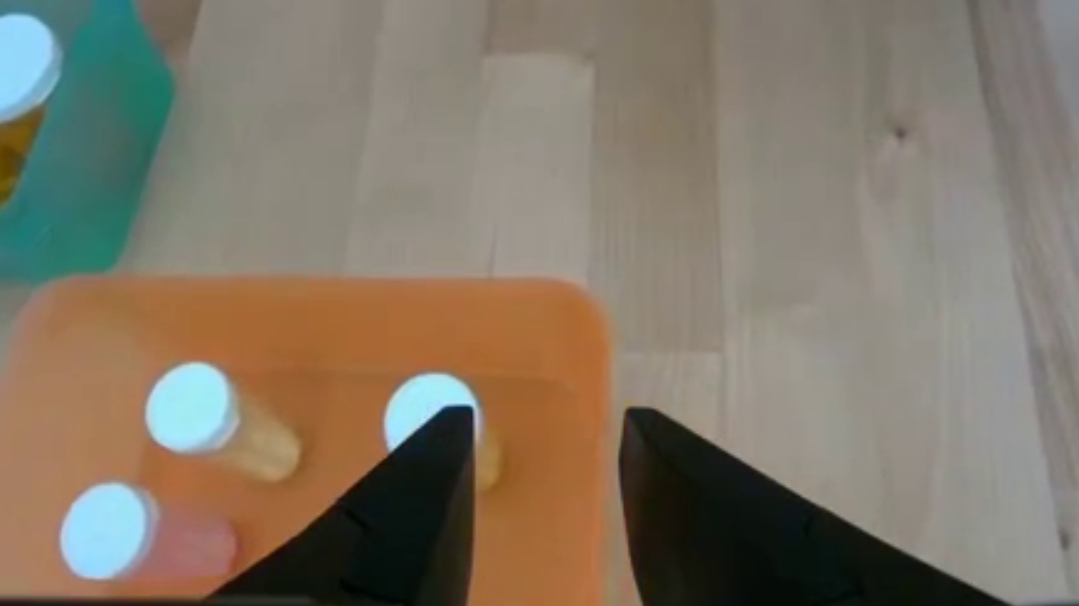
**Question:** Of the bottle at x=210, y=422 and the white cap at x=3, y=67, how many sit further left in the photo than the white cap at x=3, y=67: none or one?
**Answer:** none

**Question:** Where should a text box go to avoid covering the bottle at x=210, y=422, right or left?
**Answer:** right

